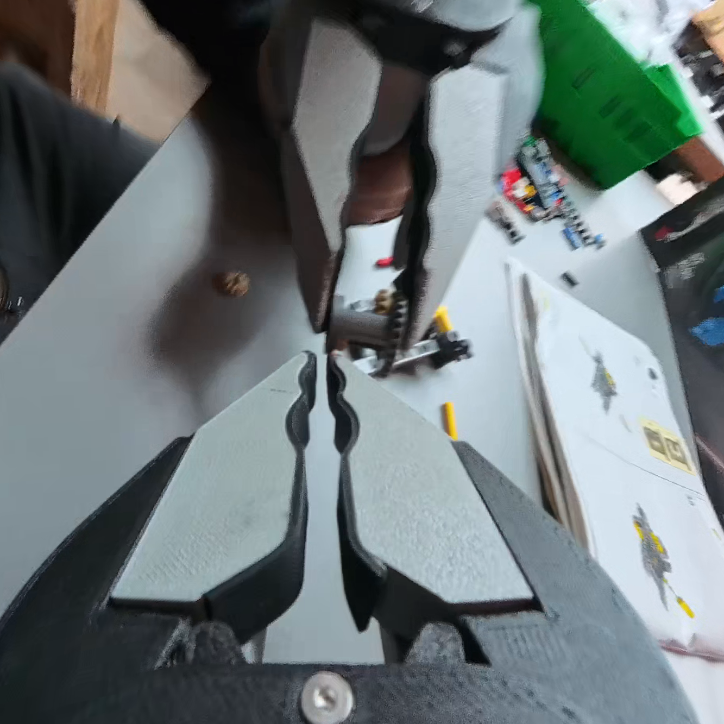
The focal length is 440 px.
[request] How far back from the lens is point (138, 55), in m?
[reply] 1.251 m
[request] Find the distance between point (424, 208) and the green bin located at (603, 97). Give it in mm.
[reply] 510 mm
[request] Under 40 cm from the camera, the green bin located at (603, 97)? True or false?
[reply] False
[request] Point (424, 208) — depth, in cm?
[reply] 15.0 cm
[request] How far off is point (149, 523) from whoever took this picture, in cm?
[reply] 7.0 cm
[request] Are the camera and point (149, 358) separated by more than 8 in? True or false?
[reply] False
